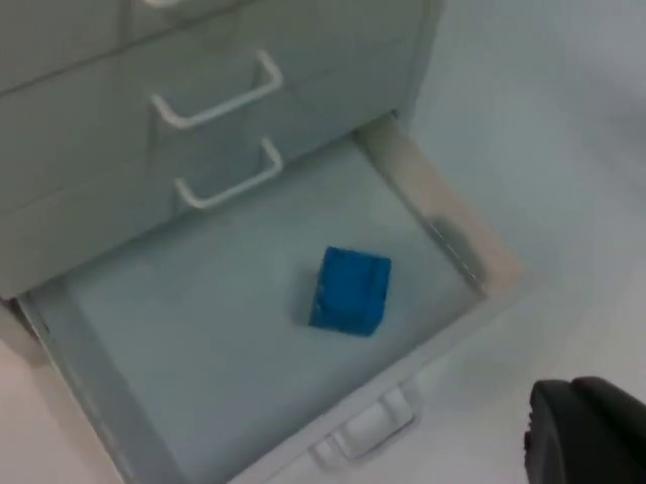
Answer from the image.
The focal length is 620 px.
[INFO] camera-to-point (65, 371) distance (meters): 0.451
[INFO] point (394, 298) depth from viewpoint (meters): 0.505
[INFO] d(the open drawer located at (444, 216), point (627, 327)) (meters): 0.169
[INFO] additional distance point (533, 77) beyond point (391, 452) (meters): 0.203
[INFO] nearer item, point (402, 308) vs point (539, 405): point (539, 405)
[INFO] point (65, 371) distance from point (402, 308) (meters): 0.258
